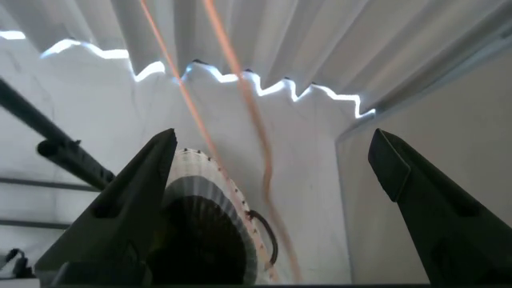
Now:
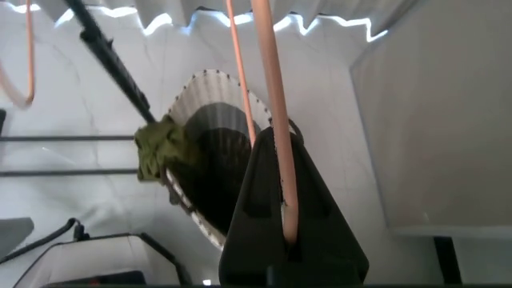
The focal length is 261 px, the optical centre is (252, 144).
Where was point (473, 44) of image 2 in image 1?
[456, 158]
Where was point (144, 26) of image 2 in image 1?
[135, 72]
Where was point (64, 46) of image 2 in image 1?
[45, 80]
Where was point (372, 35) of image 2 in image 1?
[360, 112]
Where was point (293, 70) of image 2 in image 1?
[280, 136]
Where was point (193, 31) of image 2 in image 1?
[185, 83]
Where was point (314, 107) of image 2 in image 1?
[296, 178]
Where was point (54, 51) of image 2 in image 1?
[32, 83]
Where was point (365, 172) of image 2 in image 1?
[340, 254]
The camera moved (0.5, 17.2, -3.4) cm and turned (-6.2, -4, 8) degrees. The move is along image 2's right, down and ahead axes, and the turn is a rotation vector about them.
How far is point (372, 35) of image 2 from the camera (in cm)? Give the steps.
Same point in image 1: (360, 112)
Lens distortion: small
Corrected for the turn = (360, 112) rotated by (6.2, 4, -8) degrees = (377, 64)
Shift in y = 64 - 35 = 29 px
Pixels from centre = 64 - 144 = -80 px
Depth = (focal length · move down - pixels from centre · move ahead) / shift = (261 · 17.2 - (-80) · (-3.4)) / 29 = (4489.2 - 272) / 29 = 4217.2 / 29 = 145.4 cm
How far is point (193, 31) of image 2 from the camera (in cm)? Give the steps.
Same point in image 1: (185, 83)
Lens distortion: small
Corrected for the turn = (185, 83) rotated by (6.2, 4, -8) degrees = (193, 63)
Shift in y = 63 - 31 = 32 px
Pixels from centre = 63 - 144 = -81 px
Depth = (focal length · move down - pixels from centre · move ahead) / shift = (261 · 17.2 - (-81) · (-3.4)) / 32 = (4489.2 - 275.4) / 32 = 4213.8 / 32 = 131.7 cm
